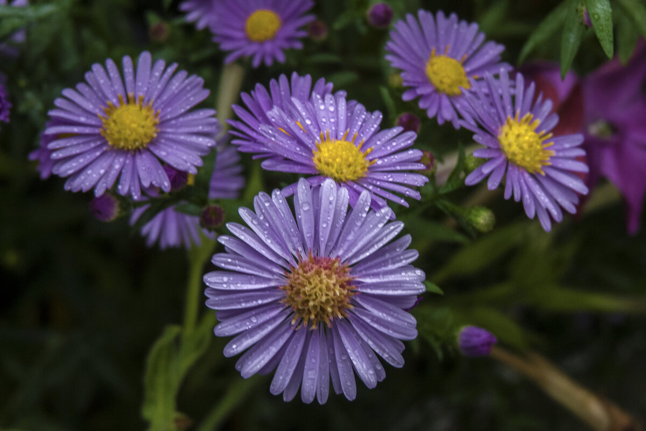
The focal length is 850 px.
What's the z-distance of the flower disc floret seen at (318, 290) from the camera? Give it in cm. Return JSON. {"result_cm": 13.0}
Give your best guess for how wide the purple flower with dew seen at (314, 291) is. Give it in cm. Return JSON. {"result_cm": 3.3}
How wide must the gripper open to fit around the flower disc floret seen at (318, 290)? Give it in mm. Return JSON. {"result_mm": 12}
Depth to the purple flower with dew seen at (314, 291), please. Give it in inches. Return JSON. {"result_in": 5.1}
